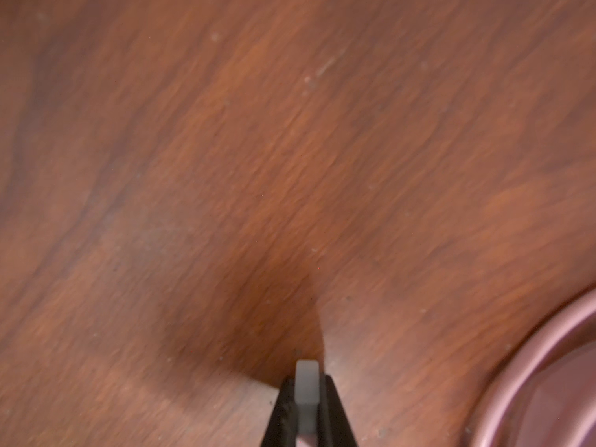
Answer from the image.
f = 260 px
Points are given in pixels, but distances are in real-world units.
[INFO] measured distance the spot at [513, 209] to the spot at [362, 183]: 57 mm
[INFO] measured distance the spot at [558, 113] to the spot at [188, 359]: 142 mm
[INFO] measured distance the spot at [174, 336] to the spot at [568, 111]: 145 mm
[INFO] camera-to-spot at [558, 113] distance: 84 mm
